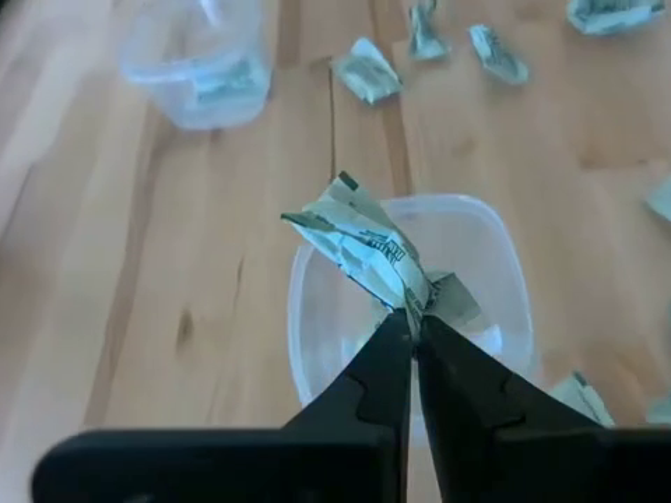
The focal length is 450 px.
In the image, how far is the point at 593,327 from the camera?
186mm

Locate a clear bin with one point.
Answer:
(498,252)

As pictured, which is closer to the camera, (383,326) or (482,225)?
(383,326)

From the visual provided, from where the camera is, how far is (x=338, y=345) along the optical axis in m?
0.215

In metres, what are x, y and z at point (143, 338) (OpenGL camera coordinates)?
(-0.101, -0.046, -0.248)

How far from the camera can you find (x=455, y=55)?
29.8 cm

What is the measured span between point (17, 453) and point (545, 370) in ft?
0.832

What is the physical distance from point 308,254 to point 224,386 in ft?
0.256

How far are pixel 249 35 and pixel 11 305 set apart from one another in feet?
0.713

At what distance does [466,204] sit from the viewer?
235 millimetres

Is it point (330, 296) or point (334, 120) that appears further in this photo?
point (334, 120)

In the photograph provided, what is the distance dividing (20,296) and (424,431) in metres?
0.253

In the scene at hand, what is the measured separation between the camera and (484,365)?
0.076 meters

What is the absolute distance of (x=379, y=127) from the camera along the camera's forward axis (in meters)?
0.281

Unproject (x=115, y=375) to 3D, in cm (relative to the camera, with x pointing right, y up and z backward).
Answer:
(-11.2, -6.4, -24.0)

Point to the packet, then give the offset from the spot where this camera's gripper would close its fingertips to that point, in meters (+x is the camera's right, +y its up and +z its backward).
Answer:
(410, 296), offset (-0.001, 0.009, 0.001)

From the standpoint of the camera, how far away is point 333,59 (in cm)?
32.8

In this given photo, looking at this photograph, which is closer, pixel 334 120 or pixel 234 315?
pixel 234 315

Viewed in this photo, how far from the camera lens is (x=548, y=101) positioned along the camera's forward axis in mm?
256
